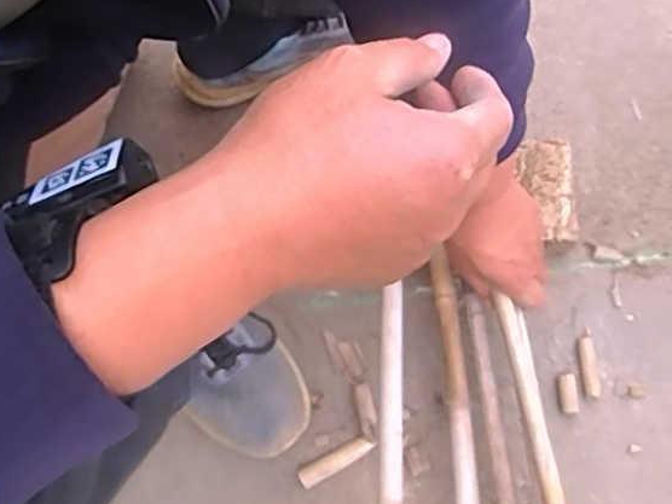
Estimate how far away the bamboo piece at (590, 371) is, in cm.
70.9
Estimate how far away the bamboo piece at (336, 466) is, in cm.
67.9
